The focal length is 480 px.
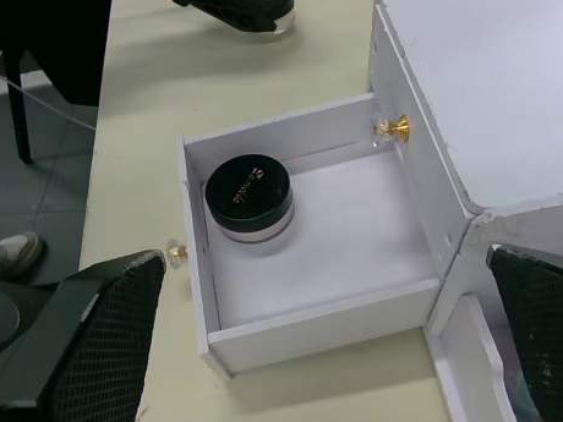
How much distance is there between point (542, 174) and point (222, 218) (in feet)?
0.56

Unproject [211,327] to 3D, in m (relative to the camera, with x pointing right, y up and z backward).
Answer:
(-0.037, -0.060, -0.249)

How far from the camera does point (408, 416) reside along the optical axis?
9.95 inches

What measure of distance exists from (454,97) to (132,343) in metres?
0.19

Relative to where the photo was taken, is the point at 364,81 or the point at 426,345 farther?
the point at 364,81

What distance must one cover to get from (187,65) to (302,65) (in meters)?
0.10

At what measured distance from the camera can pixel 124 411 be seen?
0.08 metres

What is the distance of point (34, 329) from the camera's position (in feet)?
0.21

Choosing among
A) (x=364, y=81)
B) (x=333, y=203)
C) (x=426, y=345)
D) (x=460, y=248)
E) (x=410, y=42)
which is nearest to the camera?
(x=460, y=248)

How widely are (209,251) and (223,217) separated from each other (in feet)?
0.11

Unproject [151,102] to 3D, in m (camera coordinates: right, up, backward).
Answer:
(-0.110, 0.092, -0.409)

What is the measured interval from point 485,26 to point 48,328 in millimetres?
254

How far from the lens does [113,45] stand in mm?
457

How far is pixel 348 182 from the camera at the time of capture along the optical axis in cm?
32.4

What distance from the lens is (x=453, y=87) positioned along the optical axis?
221 mm

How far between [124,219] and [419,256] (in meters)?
0.20

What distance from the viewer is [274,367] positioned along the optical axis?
0.892ft

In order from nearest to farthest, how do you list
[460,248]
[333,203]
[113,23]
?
1. [460,248]
2. [333,203]
3. [113,23]

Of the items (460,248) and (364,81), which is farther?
(364,81)

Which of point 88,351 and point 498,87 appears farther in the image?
point 498,87

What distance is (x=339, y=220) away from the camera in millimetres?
309

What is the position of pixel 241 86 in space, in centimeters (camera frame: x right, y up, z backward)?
(-3.4, 10.6, -41.3)

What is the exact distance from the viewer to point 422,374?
10.46 inches
